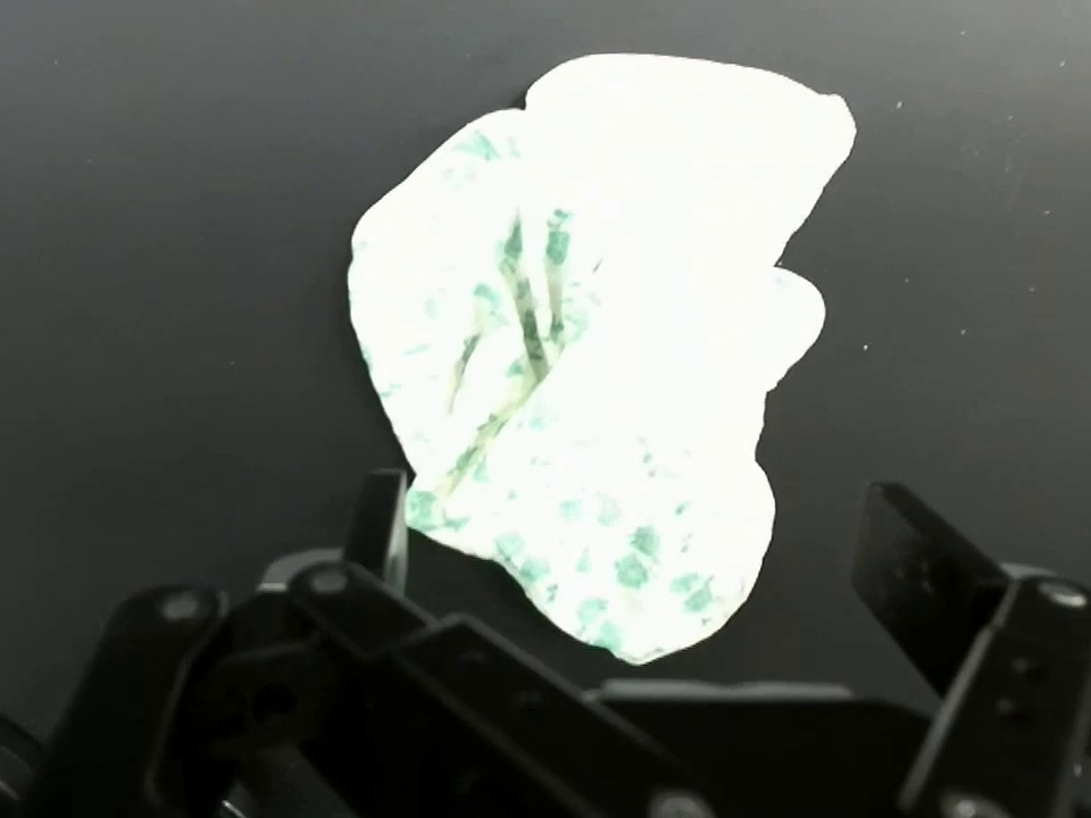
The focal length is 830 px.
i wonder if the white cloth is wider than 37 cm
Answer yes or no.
no
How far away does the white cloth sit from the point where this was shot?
27.1 cm
